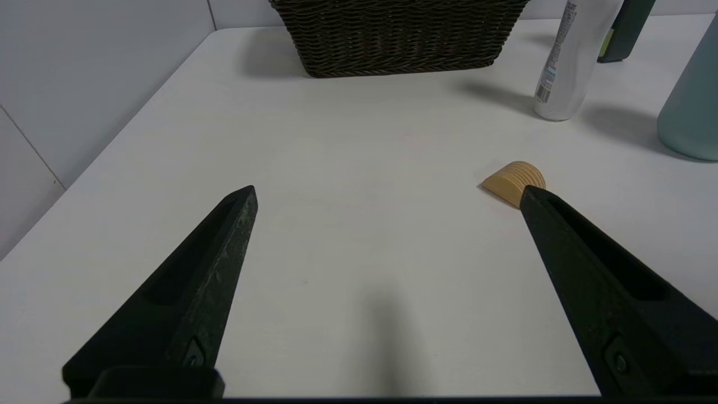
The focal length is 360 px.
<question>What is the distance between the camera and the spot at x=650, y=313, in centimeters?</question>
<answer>7.0 centimeters</answer>
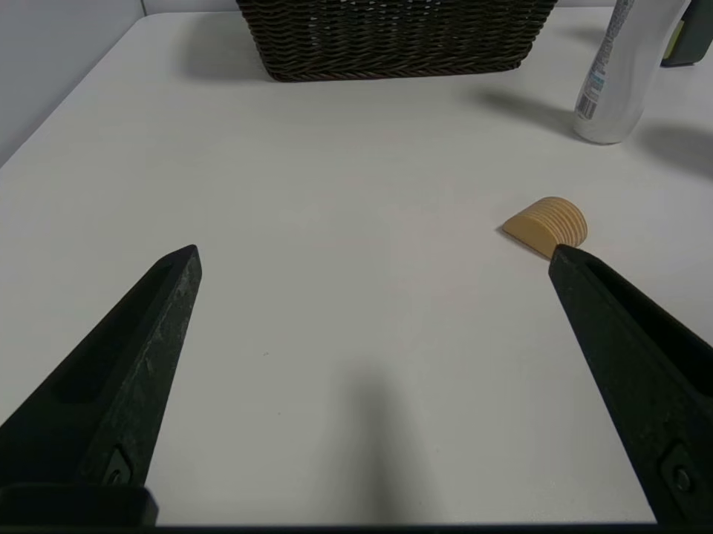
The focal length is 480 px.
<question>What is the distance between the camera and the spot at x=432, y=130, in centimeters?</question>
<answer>35.9 centimeters</answer>
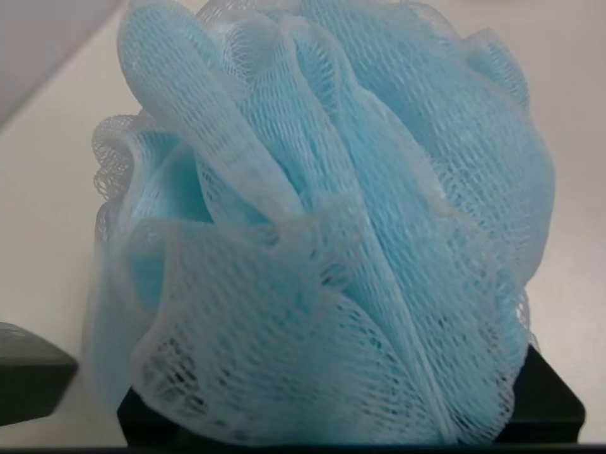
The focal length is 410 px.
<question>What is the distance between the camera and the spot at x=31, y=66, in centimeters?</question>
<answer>30.7 centimeters</answer>
